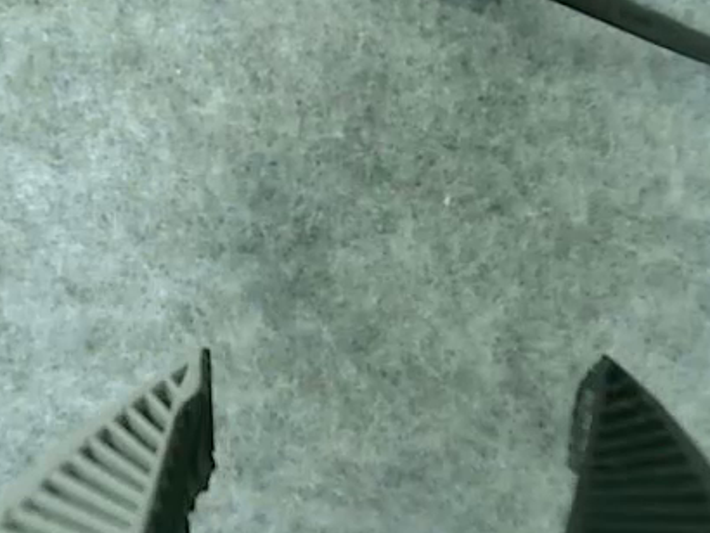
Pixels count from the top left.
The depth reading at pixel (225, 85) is 15 cm.
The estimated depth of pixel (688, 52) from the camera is 16 cm.
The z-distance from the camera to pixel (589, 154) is 16 cm.
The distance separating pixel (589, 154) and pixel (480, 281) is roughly 3 cm.
